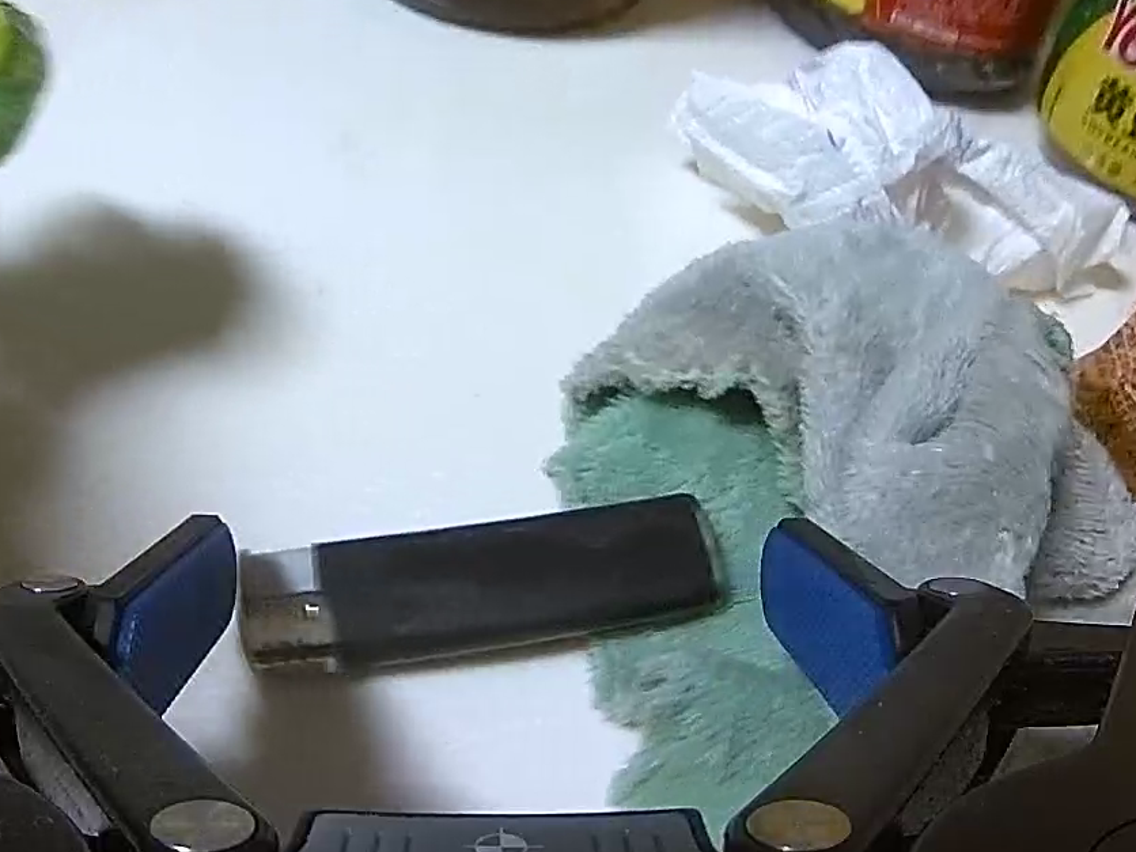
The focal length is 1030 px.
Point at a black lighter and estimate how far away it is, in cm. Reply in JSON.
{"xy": [489, 594], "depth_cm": 15.7}
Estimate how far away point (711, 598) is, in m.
0.159
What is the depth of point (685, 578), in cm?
16.0
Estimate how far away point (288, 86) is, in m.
0.276
